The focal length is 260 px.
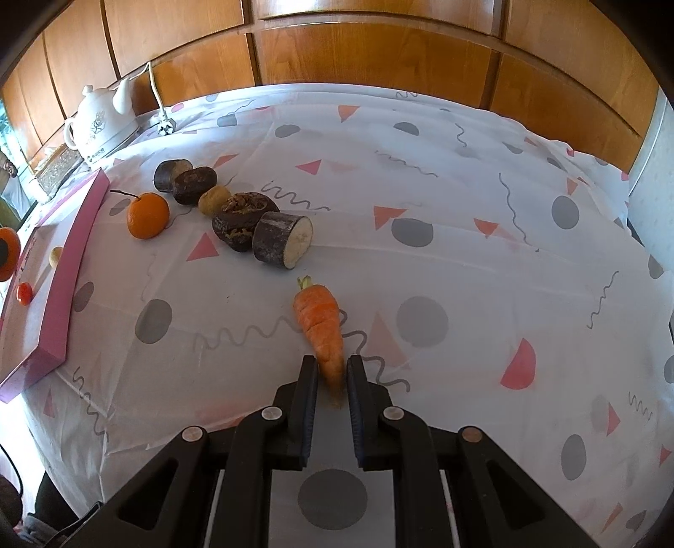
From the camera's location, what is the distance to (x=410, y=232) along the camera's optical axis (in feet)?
0.560

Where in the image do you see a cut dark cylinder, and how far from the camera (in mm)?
(284, 245), 137 mm

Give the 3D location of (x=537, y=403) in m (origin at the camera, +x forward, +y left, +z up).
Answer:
(0.103, -0.118, -0.062)

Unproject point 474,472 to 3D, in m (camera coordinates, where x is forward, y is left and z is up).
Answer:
(0.048, -0.037, -0.047)

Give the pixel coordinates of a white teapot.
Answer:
[101,122]

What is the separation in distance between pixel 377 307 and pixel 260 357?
0.068 meters

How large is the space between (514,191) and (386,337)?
0.184 meters

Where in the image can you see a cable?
[154, 91]

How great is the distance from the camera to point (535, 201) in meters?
0.167

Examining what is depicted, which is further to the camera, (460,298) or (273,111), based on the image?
(273,111)

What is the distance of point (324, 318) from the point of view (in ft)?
0.409

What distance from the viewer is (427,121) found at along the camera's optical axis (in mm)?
231

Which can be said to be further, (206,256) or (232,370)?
(206,256)

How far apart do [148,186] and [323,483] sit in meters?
0.318

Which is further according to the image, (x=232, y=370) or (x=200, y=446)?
(x=232, y=370)

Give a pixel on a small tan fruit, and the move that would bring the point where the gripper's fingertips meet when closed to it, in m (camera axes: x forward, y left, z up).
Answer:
(211, 200), offset (0.042, 0.092, 0.107)

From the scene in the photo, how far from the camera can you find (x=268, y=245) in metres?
0.140

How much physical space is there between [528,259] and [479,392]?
117 millimetres

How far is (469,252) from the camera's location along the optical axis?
0.160 meters

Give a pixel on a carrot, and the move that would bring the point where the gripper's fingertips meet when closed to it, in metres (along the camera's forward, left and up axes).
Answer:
[321,325], offset (-0.006, 0.006, 0.022)

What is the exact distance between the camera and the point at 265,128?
0.853 feet

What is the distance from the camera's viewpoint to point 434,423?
0.105m
